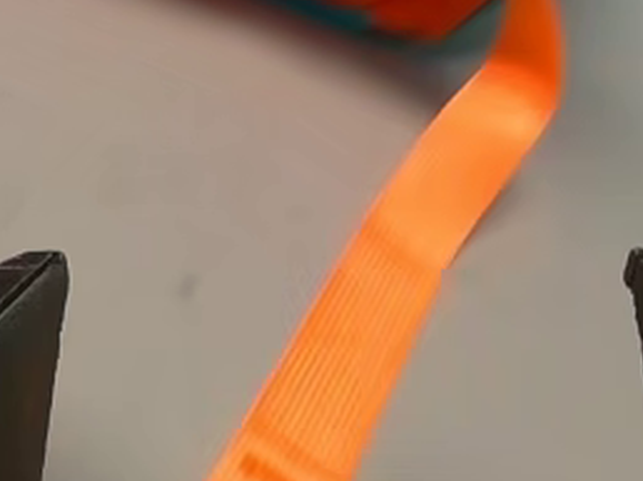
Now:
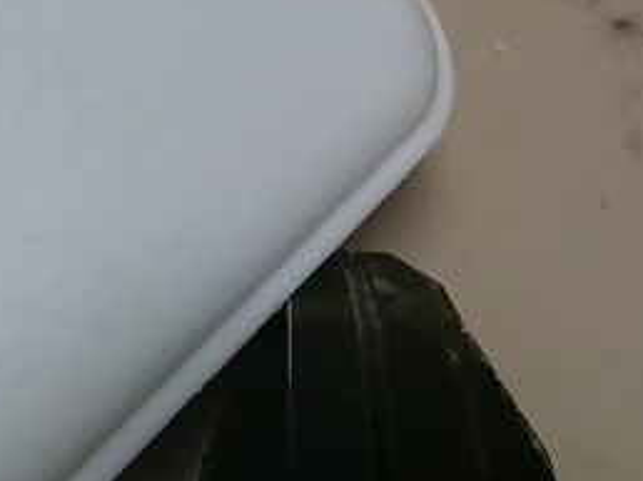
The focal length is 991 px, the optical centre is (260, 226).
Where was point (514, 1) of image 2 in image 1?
out of view
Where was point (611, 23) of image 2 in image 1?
out of view
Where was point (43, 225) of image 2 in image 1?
out of view
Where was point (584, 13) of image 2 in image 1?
out of view
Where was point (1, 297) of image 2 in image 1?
out of view
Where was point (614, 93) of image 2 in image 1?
out of view
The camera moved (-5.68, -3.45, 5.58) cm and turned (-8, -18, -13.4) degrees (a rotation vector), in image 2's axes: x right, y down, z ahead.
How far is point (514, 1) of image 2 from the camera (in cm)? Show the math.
In image 1: out of view, so can't triangulate
Depth ≈ 16.3 cm
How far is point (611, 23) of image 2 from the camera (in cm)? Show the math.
In image 1: out of view, so can't triangulate
Depth ≈ 16.7 cm
